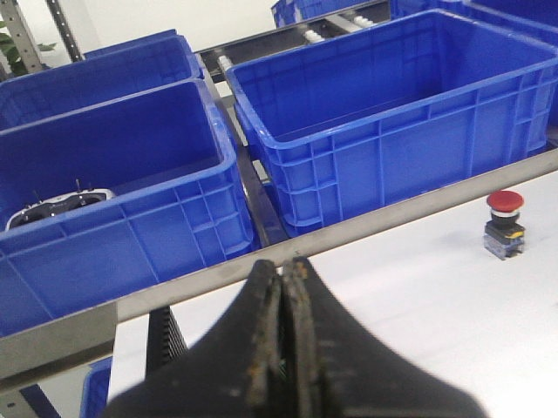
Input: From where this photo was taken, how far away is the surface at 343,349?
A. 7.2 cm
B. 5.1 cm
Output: A
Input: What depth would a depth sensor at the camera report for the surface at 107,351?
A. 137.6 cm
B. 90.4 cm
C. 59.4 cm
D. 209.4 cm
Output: C
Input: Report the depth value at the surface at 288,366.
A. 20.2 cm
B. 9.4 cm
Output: B
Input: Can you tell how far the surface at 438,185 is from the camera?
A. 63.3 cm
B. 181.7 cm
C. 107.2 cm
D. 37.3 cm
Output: A
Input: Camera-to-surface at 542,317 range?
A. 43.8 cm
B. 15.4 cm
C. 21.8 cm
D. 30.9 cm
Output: A
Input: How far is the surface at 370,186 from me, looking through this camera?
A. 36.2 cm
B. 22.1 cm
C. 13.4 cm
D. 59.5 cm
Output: D
